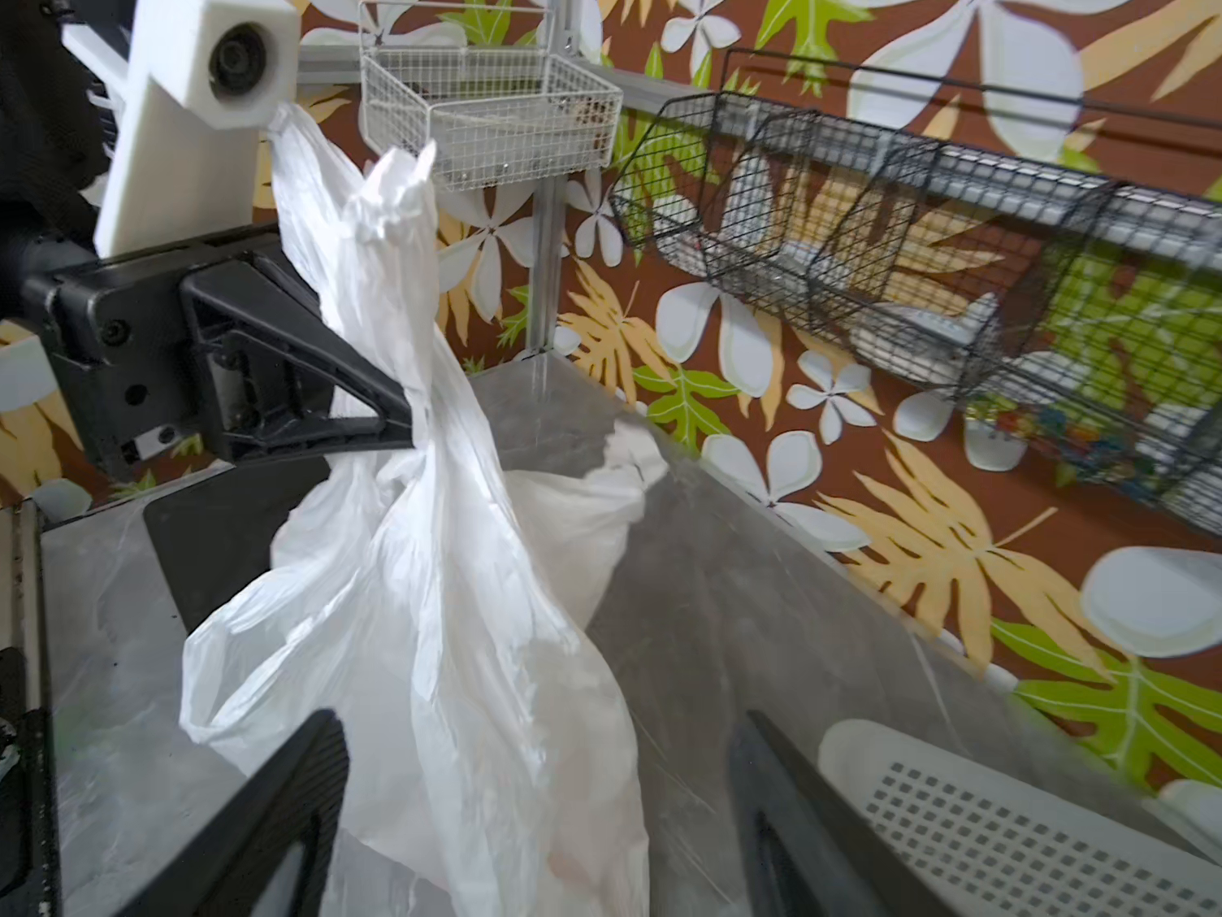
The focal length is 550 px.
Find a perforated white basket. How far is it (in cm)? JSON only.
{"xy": [496, 95], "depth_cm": 70.6}
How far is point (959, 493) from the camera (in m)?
0.53
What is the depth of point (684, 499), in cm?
69.4
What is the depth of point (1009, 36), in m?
0.40
